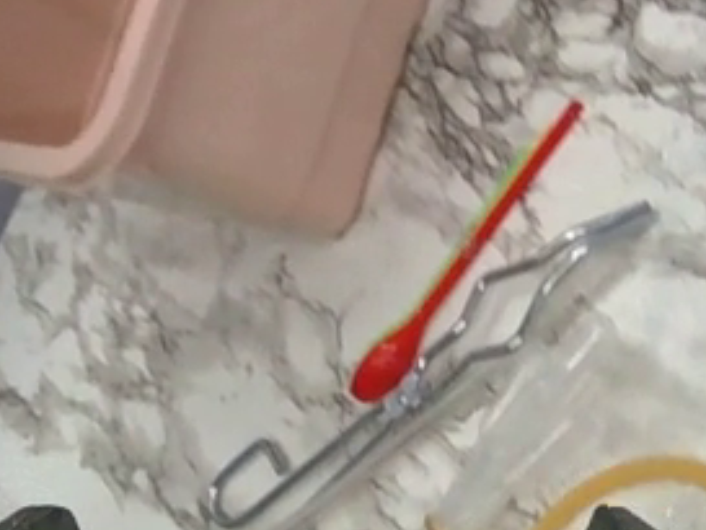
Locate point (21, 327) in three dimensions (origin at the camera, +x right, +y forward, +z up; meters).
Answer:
(-0.194, 0.660, -0.037)

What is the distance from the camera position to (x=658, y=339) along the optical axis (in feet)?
1.260

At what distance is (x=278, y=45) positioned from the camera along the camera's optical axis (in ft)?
1.427

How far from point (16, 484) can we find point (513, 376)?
0.329 m

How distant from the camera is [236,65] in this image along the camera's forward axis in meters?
0.420

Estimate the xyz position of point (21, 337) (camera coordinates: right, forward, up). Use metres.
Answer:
(-0.193, 0.657, -0.043)

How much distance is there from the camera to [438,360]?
0.446m

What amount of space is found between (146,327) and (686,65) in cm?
30.1

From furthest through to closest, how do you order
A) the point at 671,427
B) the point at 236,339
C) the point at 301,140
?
1. the point at 236,339
2. the point at 301,140
3. the point at 671,427

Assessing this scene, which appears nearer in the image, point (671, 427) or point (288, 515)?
point (671, 427)

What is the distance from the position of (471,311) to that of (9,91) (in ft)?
0.890

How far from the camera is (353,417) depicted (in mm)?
465

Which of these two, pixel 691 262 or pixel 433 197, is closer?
pixel 691 262

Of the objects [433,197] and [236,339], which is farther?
[236,339]

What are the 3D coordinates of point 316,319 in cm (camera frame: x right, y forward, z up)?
(-1.6, 49.7, -2.5)

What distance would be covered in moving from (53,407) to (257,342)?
16.0 cm

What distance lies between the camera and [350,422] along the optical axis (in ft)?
1.529

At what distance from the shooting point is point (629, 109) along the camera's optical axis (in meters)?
0.422

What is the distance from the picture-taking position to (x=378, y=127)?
1.636 ft

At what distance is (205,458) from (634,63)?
0.843 feet

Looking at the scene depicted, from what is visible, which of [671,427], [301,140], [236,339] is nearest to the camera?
[671,427]

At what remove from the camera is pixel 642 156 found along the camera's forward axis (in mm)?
412

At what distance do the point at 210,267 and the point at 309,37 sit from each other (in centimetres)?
15.2
